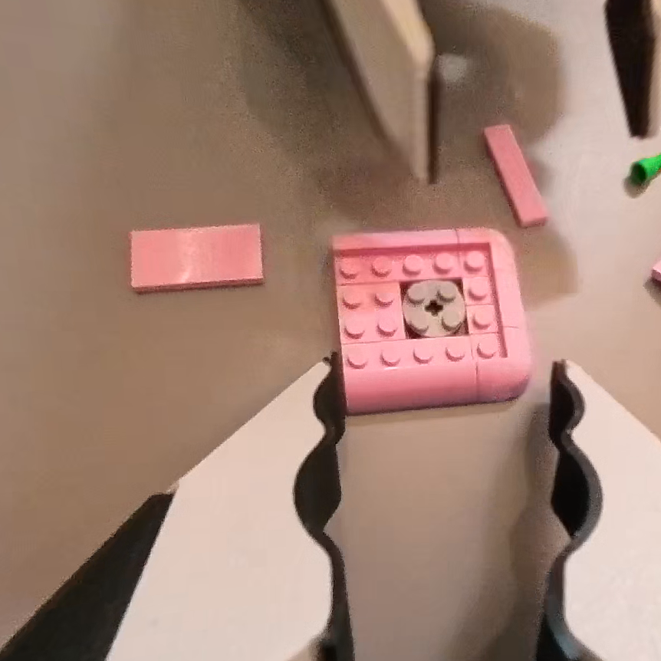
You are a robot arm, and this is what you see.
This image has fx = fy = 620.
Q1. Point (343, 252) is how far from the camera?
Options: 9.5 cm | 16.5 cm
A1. 16.5 cm

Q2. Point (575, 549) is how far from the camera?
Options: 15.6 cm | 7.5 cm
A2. 7.5 cm

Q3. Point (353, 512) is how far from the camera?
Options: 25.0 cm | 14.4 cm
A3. 14.4 cm

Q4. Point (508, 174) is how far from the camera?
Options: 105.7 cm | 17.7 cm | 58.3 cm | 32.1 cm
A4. 17.7 cm

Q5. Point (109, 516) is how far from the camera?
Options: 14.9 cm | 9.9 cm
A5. 14.9 cm

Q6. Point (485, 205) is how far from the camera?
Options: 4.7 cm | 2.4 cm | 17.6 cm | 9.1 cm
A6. 17.6 cm

